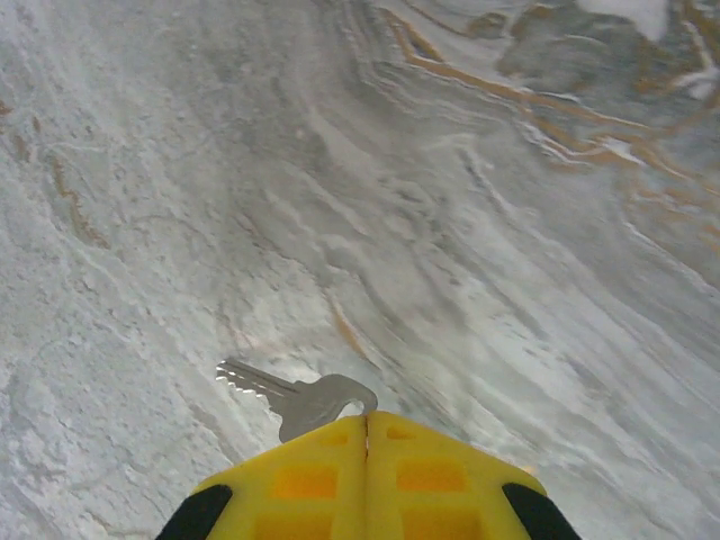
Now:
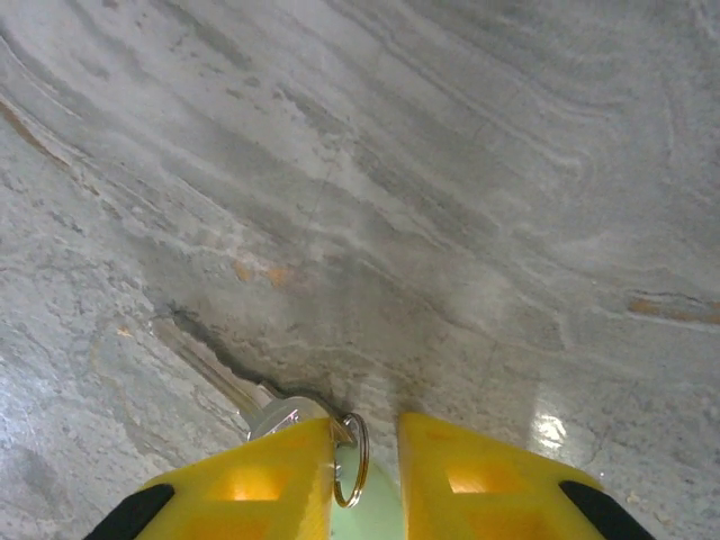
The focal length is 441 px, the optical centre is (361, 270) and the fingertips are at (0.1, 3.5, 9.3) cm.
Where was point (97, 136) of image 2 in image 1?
[412, 356]
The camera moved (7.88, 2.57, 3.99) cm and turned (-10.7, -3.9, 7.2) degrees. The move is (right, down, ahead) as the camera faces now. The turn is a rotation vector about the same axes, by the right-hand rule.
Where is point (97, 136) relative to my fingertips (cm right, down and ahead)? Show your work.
In image 1: (412, 356)
Lens distortion: small
Without the rotation = (412, 356) rotated by (10.7, 3.9, -7.2) degrees = (447, 264)
Disparity in x = 447 - 97 = 350 px
Pixels from centre = 447 - 361 = 86 px
Depth = (focal length * move right - pixels from centre * move ahead) / disparity = (441 * 7.88 - 86 * 3.99) / 350 = (3475.08 - 343.14) / 350 = 3131.94 / 350 = 8.9 cm
Right of the camera = (x - centre x) * depth / focal length = (97 - 361) * 8.9 / 441 = -5.3 cm
Down from the camera = (y - centre y) * depth / focal length = (136 - 270) * 8.9 / 441 = -2.7 cm
From the fingertips = (right, down, depth) - fingertips = (-5.3, -2.7, 8.9) - (0.1, 3.5, 9.3) = (-5.4, -6.2, -0.4) cm
Between the fingers? no
